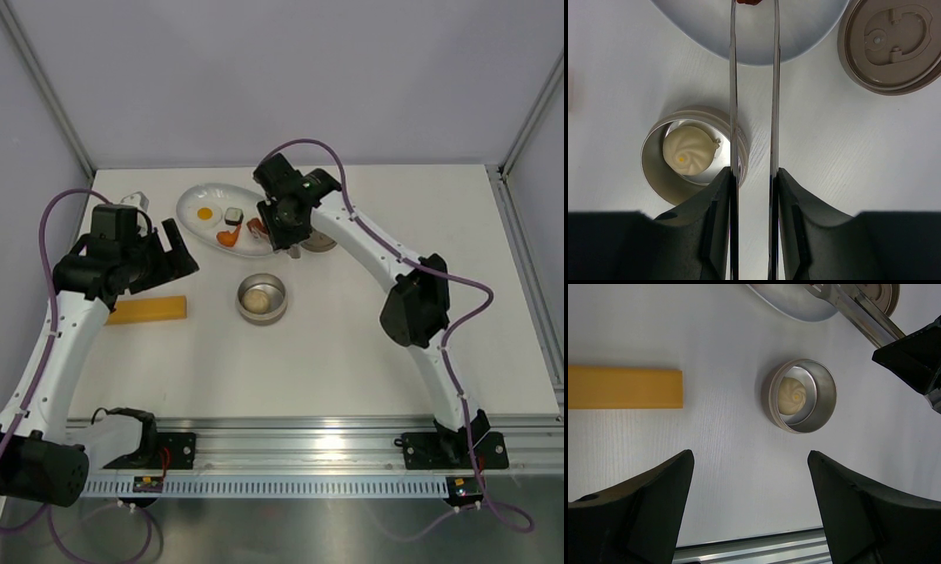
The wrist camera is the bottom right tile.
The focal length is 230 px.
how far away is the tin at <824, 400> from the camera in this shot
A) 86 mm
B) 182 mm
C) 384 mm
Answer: C
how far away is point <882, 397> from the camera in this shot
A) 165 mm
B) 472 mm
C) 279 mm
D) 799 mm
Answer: B
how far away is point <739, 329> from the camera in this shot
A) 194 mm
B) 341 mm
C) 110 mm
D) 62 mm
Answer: B
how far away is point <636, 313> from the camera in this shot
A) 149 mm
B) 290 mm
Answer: B
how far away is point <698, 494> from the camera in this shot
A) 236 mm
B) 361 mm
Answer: B
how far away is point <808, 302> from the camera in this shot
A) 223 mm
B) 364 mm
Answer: B
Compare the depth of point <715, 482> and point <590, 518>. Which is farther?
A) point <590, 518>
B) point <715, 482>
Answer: B
